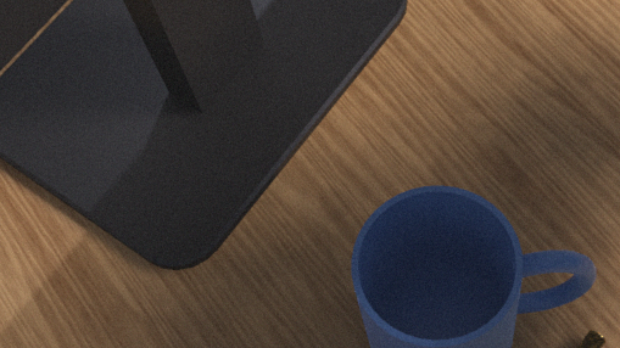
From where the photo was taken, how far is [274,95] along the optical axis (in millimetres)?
600

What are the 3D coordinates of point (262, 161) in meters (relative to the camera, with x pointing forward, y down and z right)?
(0.583, -0.007, -0.025)

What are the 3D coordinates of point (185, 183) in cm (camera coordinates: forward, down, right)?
(58.4, 0.5, -6.6)

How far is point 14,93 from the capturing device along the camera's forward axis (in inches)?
24.48

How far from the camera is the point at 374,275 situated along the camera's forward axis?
0.515 meters

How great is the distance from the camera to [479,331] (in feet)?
1.452

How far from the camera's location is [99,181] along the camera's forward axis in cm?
59.0

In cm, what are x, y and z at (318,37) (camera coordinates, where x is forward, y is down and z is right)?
(61.3, -7.8, 0.5)

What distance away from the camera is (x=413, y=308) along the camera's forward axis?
0.543m

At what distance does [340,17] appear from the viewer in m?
0.617

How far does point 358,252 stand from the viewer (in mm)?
465

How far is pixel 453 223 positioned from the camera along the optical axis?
50.2 cm
